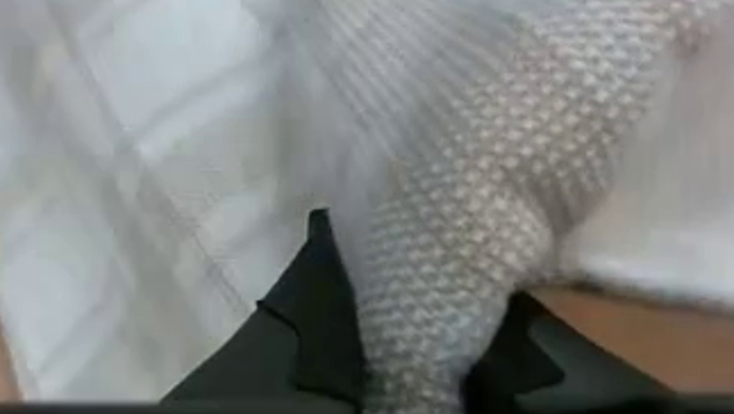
Measured from the camera, the farther of the point at (391, 265) and the point at (214, 369) is the point at (391, 265).
The distance between the lens and the point at (330, 340) is 71 mm.
The z-distance from the camera to the point at (478, 408) is 69 mm.
